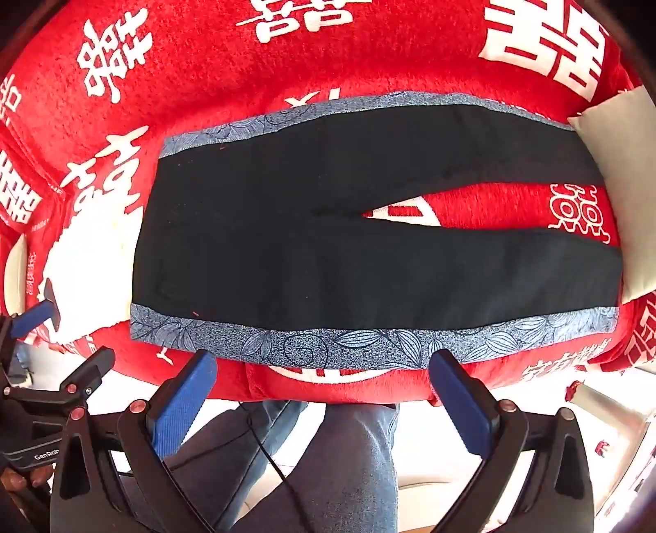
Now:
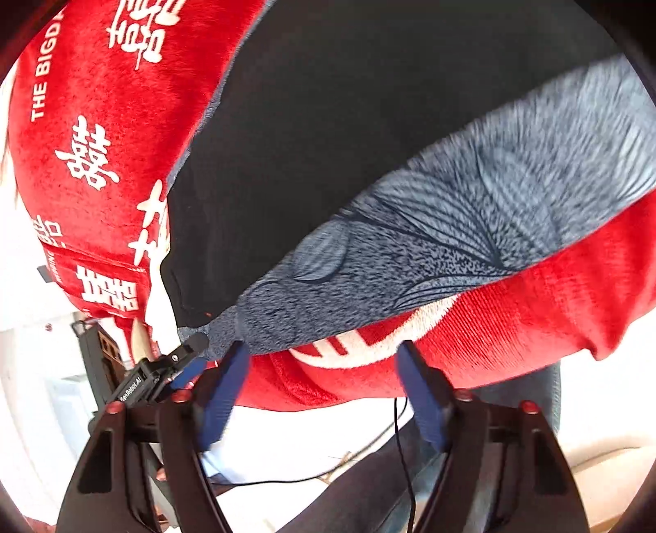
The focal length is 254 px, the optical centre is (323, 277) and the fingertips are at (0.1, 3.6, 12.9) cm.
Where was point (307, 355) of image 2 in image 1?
[289, 371]
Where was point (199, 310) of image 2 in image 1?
[185, 306]
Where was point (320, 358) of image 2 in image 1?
[299, 374]
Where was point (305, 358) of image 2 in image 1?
[286, 372]
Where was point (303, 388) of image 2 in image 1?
[260, 388]
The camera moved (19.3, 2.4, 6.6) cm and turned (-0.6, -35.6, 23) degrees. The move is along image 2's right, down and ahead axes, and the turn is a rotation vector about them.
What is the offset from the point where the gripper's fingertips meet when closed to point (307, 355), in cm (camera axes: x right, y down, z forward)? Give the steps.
Match in image 1: (289, 371)
Lens distortion: small
Without the rotation = (289, 371) rotated by (0.6, 35.6, -23) degrees = (503, 355)
Parallax in x = 503 - 307 = 196 px
Pixels from centre = 503 - 323 = 180 px
Depth = (focal length · move right - pixels from centre · move ahead) / parallax = (254 · 19.3 - 180 · 6.6) / 196 = (4902.2 - 1188) / 196 = 3714.2 / 196 = 18.9 cm
Right of the camera ≈ -1.2 cm
Down from the camera ≈ 6.0 cm
Offset = (right, down, depth) - fingertips = (-1.2, 6.0, 18.9) - (0.1, 3.6, 12.9) = (-1.3, 2.4, 6.0) cm
Would the fingertips close on that exact spot? no
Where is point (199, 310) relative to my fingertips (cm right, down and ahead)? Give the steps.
Match in image 1: (185, 306)
Lens distortion: large, but it has little effect on this depth
Without the rotation = (185, 306) rotated by (0.6, 35.6, -23) degrees = (370, 317)
Parallax in x = 370 - 199 = 171 px
Pixels from centre = 370 - 323 = 47 px
Depth = (focal length · move right - pixels from centre · move ahead) / parallax = (254 · 19.3 - 47 · 6.6) / 171 = (4902.2 - 310.2) / 171 = 4592 / 171 = 26.9 cm
Right of the camera ≈ -14.4 cm
Down from the camera ≈ 3.8 cm
Offset = (right, down, depth) - fingertips = (-14.4, 3.8, 26.9) - (0.1, 3.6, 12.9) = (-14.5, 0.2, 14.0) cm
Would the fingertips close on that exact spot? no
